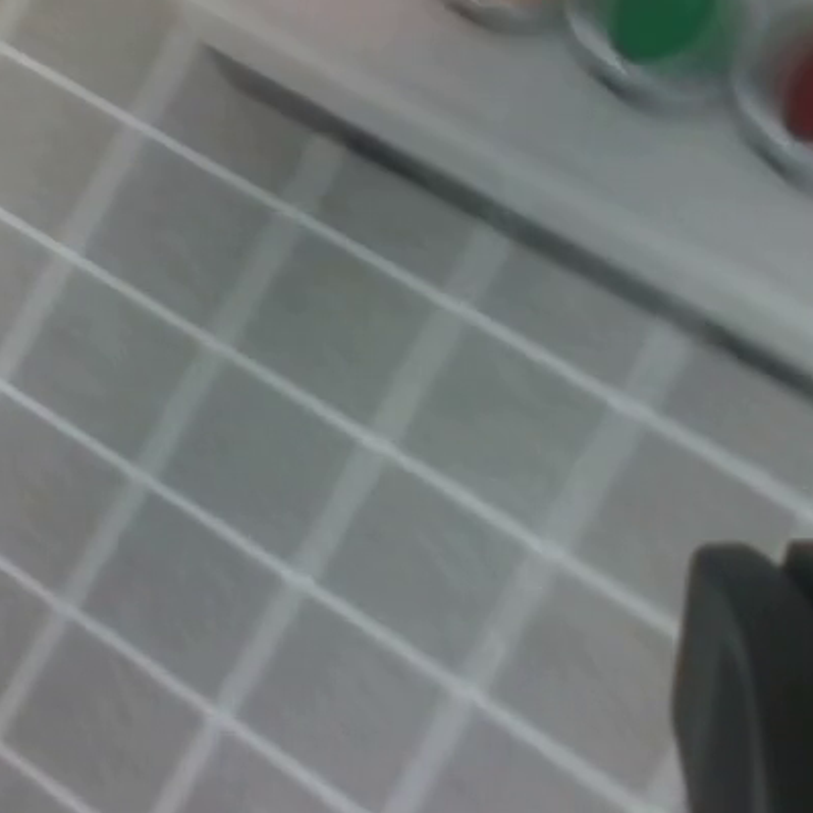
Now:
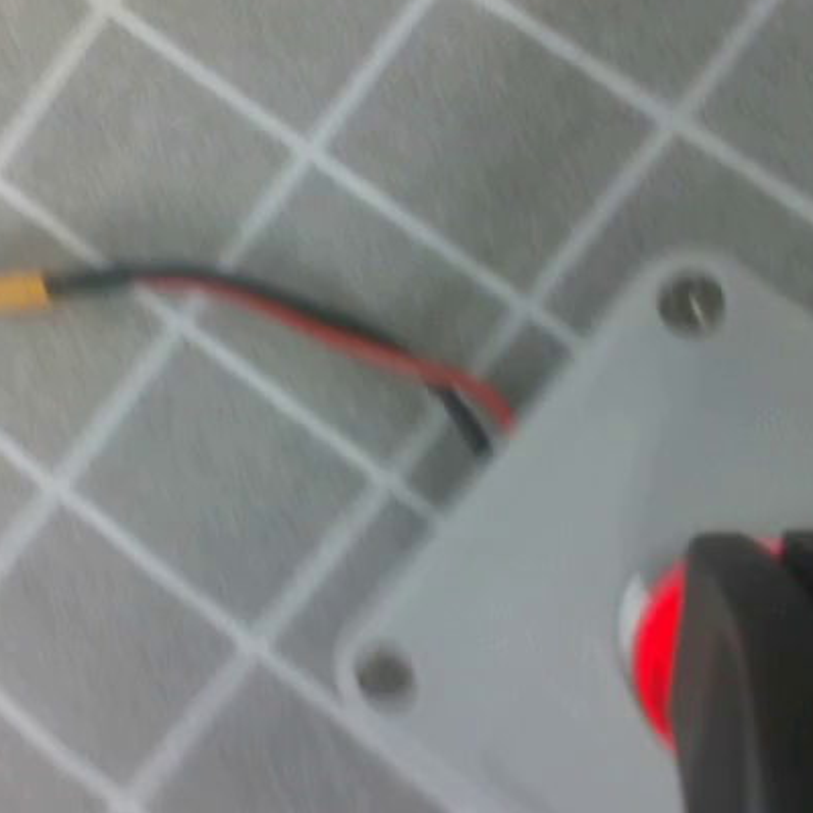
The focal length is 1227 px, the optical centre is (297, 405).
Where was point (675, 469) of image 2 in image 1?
out of view
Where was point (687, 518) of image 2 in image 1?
out of view
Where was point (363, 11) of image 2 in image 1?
out of view
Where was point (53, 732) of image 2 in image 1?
[9, 204]
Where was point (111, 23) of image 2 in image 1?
out of view
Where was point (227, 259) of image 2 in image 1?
out of view
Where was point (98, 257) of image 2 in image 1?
out of view
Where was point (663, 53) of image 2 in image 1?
out of view
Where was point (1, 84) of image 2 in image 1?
out of view
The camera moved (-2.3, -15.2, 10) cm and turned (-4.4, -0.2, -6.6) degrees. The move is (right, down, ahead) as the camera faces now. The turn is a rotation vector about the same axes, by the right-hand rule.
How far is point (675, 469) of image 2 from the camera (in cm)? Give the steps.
In image 1: out of view, so can't triangulate
Depth: about 15.0 cm
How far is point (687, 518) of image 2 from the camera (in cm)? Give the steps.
In image 1: out of view, so can't triangulate
Depth: about 15.0 cm
